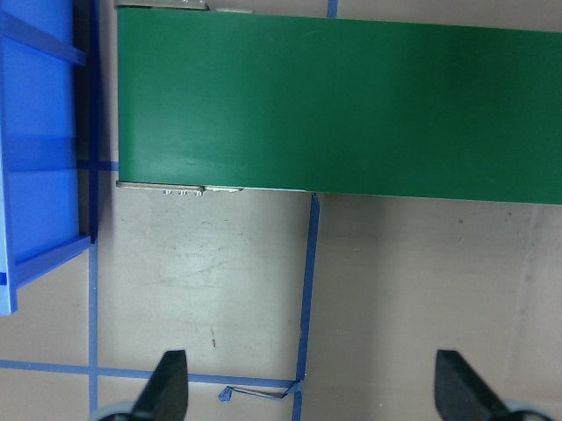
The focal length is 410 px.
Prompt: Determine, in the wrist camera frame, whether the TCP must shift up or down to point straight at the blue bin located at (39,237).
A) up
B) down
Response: A

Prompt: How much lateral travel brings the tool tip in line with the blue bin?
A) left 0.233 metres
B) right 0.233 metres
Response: A

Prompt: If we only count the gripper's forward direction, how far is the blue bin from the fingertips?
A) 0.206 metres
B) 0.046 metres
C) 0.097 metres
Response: A

